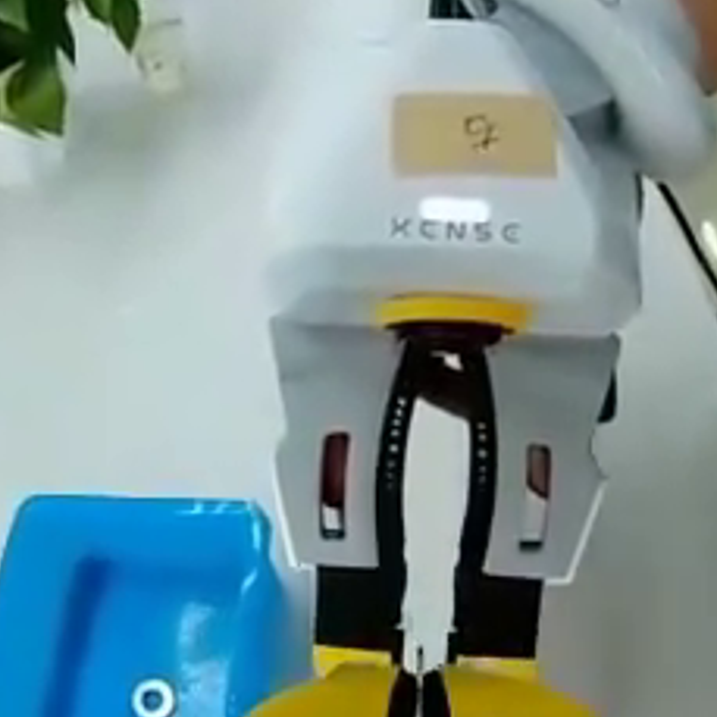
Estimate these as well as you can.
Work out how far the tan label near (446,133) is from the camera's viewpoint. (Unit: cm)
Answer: That's 9.7 centimeters.
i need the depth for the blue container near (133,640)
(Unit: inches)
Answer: Depth: 10.4 inches.
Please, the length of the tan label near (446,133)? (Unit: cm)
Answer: Roughly 2.5 centimeters.
